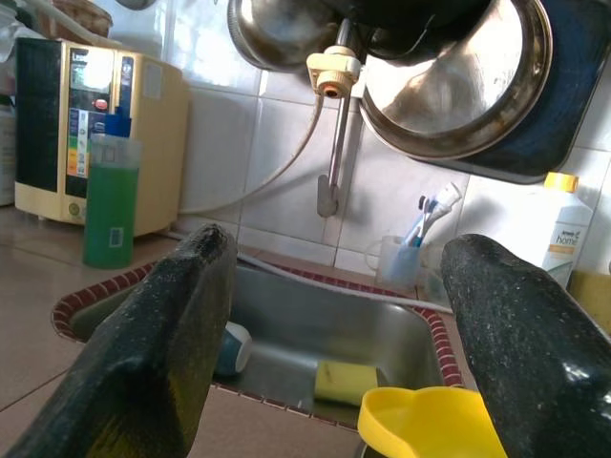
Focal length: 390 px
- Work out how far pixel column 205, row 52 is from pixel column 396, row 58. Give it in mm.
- My estimate is 352 millimeters.
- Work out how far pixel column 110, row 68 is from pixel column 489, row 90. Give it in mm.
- My estimate is 528 millimeters.
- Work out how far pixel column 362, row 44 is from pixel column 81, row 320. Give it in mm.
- My estimate is 510 millimeters.
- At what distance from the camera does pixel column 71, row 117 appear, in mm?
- It's about 567 millimeters away.
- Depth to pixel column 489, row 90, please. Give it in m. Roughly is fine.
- Pixel column 489, row 90 sits about 0.52 meters away.
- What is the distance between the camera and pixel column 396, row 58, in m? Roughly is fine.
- Looks like 0.57 meters.
